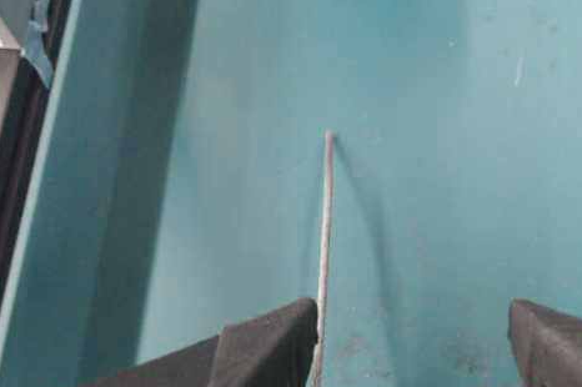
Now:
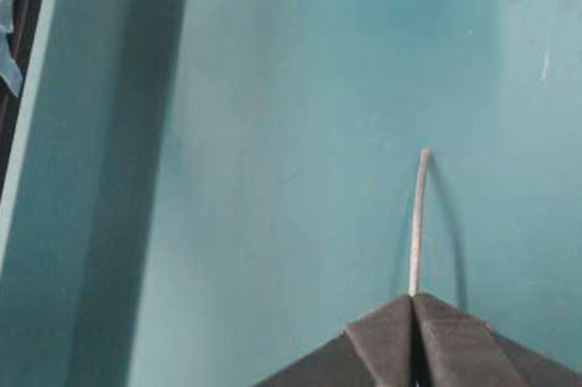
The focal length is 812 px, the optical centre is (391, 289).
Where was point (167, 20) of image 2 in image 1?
[181, 24]
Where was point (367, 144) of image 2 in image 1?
[357, 137]
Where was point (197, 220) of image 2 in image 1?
[204, 201]
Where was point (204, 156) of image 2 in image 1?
[211, 145]
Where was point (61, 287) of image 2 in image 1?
[82, 257]
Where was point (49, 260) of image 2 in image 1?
[71, 233]
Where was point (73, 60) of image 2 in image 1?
[95, 57]
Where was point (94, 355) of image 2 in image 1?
[110, 317]
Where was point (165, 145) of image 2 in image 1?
[177, 134]
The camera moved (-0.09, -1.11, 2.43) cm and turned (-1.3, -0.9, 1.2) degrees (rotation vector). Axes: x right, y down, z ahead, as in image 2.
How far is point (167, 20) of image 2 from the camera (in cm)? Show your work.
In image 1: (181, 24)
Lens distortion: small
With the camera's turn undone = (181, 24) rotated by (1.3, 0.9, -1.2) degrees = (187, 9)
Parallax in x = 187 - 167 = 20 px
Pixels from centre = 187 - 391 = -204 px
Depth = (focal length × move right - pixels from centre × move ahead) / parallax = (812 × (-0.09) - (-204) × 2.43) / 20 = (-73.08 - (-495.72)) / 20 = 422.64 / 20 = 21.1 cm
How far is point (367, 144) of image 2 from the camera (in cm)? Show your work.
In image 1: (357, 137)
Lens distortion: small
With the camera's turn undone = (357, 137) rotated by (1.3, 0.9, -1.2) degrees = (366, 119)
Parallax in y = 119 - 144 = -25 px
Pixels from centre = 119 - 289 = -170 px
Depth = (focal length × move down - pixels from centre × move ahead) / parallax = (812 × (-1.11) - (-170) × 2.43) / (-25) = (-901.32 - (-413.1)) / (-25) = -488.22 / (-25) = 19.5 cm
